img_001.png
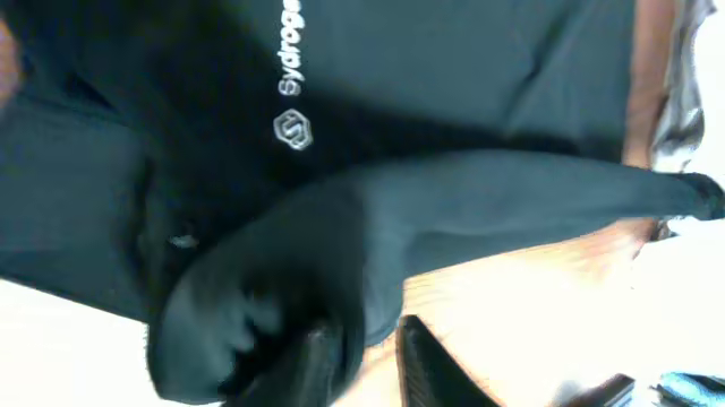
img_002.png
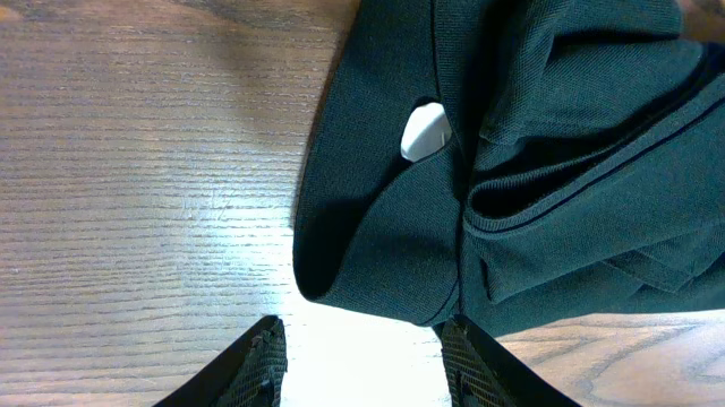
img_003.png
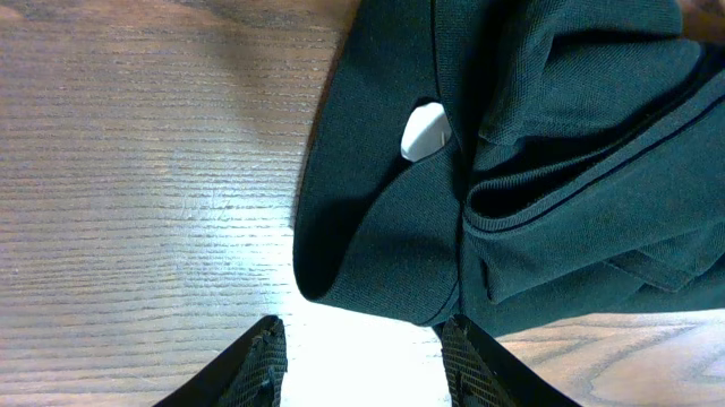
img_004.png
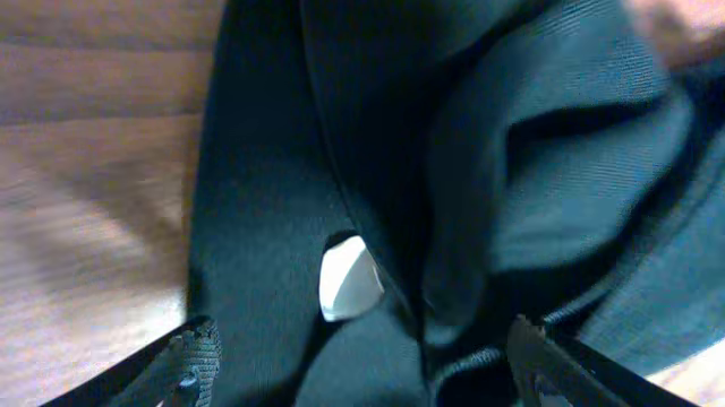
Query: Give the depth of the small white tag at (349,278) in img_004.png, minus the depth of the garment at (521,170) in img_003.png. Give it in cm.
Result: -3.5 centimetres
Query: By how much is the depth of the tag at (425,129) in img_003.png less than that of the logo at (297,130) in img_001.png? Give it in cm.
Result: 5.2 centimetres
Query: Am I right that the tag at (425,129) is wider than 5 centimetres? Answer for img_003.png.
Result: no
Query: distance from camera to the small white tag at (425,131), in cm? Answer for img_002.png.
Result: about 16.6 centimetres
